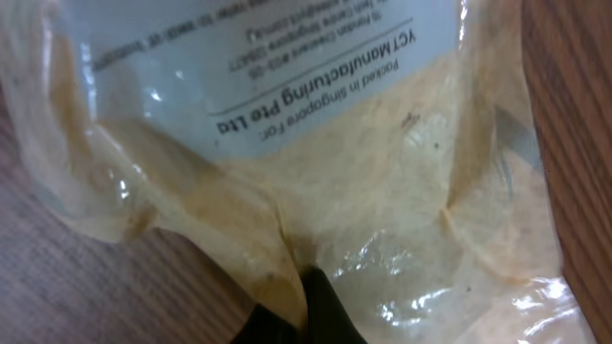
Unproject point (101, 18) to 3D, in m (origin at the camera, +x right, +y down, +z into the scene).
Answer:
(-0.055, -0.042, 0.084)

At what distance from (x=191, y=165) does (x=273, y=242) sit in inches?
1.52

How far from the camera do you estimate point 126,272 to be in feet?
0.329

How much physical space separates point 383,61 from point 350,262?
7.6 centimetres

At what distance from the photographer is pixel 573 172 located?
5.70 inches

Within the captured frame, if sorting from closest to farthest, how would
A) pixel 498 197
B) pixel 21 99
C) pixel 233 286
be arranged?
pixel 21 99 < pixel 233 286 < pixel 498 197

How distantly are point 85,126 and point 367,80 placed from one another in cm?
9.0

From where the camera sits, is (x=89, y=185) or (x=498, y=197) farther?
(x=498, y=197)

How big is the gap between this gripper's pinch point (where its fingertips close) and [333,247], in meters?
0.027

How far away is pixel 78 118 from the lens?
0.289 ft

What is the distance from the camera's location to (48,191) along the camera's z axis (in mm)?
89

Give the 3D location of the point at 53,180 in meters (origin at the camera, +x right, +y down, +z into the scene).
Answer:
(-0.072, 0.003, 0.089)

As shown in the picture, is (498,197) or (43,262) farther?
(498,197)

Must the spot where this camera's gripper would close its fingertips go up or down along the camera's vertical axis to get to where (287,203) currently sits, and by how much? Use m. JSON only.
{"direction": "up", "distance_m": 0.023}

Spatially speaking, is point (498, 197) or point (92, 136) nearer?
point (92, 136)

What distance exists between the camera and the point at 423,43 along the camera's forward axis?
11.1cm

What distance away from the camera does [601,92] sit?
13.9 centimetres

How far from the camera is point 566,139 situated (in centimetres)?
13.9

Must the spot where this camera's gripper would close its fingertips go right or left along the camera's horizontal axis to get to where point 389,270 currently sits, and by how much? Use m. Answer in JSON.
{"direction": "right", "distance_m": 0.036}

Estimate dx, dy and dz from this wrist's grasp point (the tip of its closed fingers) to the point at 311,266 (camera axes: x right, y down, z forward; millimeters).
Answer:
(3, 1, 22)

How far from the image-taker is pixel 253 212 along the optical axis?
0.109 metres

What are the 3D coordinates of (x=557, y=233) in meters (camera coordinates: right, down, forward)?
(0.124, 0.031, 0.150)

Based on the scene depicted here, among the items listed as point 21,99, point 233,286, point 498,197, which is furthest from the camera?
point 498,197

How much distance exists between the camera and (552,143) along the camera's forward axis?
0.452 ft

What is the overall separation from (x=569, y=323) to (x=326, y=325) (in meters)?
0.179

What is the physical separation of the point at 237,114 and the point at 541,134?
13.1cm

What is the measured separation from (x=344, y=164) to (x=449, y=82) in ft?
0.170
